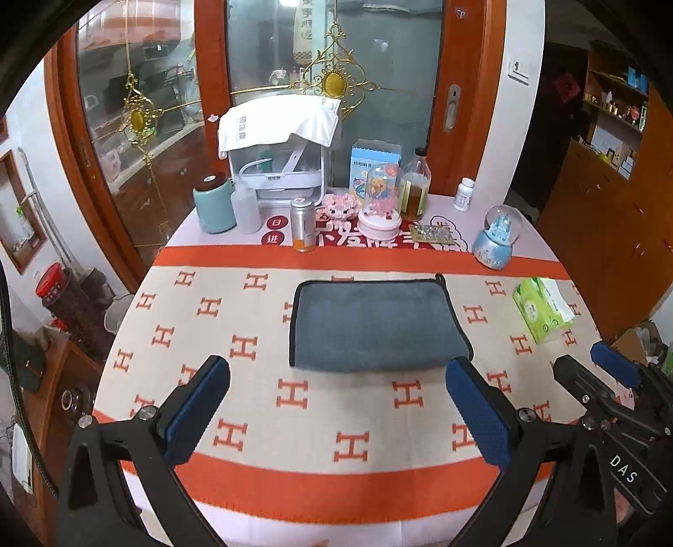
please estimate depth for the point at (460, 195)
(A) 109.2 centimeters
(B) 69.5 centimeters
(B) 69.5 centimeters
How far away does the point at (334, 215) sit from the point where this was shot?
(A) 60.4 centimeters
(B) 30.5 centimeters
(A) 60.4 centimeters
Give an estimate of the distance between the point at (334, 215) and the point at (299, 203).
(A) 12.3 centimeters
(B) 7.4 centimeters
(A) 12.3 centimeters
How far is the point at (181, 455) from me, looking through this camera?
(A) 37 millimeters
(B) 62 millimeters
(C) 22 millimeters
(B) 62 millimeters
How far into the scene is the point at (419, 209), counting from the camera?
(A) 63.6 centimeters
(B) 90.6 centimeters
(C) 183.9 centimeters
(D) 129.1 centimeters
(A) 63.6 centimeters
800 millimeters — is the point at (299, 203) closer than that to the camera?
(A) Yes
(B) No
(A) Yes
